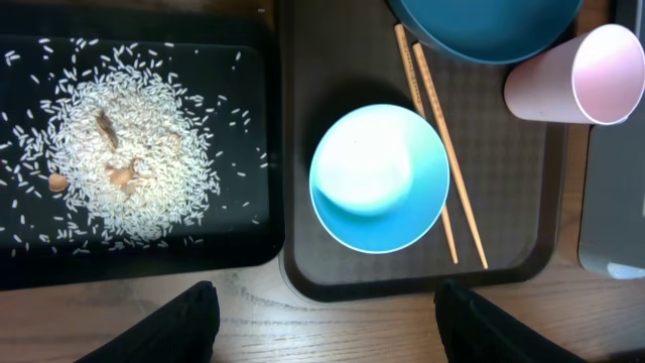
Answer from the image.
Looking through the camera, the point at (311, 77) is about 28.8 cm away.
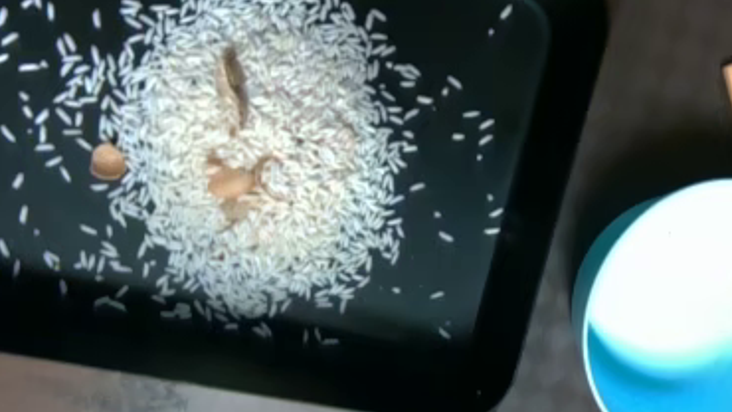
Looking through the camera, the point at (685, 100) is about 27.9 cm away.
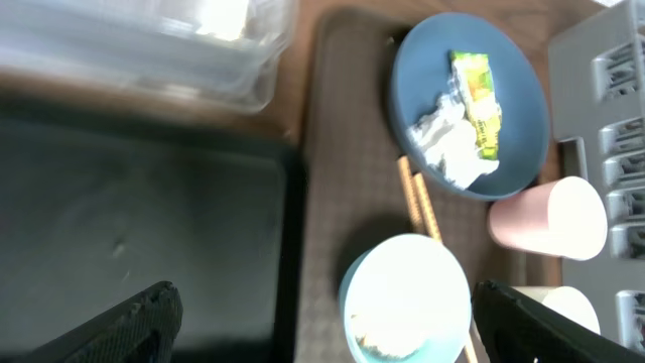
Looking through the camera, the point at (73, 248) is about 23.5 cm away.
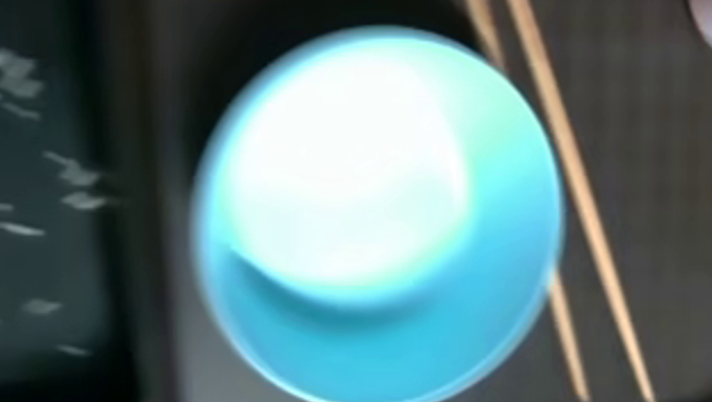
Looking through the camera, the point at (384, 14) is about 27.3 cm away.
